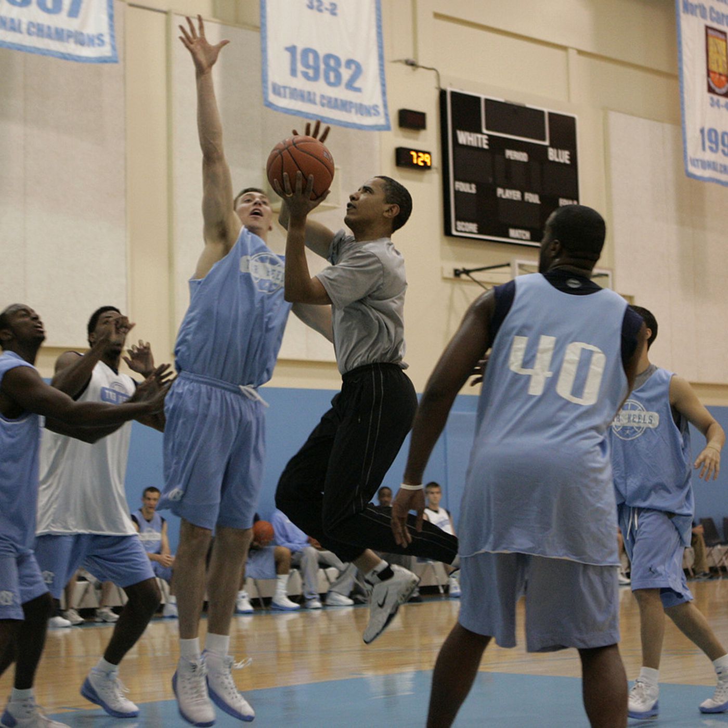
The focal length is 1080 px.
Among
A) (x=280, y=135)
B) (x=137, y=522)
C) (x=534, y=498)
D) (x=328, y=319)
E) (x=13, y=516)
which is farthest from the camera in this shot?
(x=280, y=135)

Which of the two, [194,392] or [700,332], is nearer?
[194,392]

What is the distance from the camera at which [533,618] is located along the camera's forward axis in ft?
10.3

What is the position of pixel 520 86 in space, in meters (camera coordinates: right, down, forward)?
(2.32, -4.11, 15.98)

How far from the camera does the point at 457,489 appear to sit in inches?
571

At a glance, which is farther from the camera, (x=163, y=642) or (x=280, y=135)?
(x=280, y=135)

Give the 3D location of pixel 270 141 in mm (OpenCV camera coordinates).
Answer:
(-1174, -2781, 13484)

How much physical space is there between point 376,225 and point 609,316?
153 cm

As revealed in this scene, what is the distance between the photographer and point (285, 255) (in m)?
3.92

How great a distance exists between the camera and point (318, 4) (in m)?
12.2

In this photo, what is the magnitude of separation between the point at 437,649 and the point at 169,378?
358cm

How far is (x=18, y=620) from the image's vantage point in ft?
13.4

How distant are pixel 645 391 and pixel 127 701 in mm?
2871

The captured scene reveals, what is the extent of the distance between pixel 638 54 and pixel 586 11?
1.17m

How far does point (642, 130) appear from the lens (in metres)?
17.0

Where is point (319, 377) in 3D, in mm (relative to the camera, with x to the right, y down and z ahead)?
(-570, 177, 13812)

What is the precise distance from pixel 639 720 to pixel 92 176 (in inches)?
370

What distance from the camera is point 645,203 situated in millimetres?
16859

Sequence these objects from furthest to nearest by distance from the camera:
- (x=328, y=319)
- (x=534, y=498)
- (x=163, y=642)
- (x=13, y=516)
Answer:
(x=163, y=642), (x=328, y=319), (x=13, y=516), (x=534, y=498)

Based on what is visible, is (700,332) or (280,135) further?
(700,332)

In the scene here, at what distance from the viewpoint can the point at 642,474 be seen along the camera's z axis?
5.18 m

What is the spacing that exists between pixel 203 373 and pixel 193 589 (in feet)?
3.00

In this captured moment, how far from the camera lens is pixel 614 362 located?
3229 millimetres
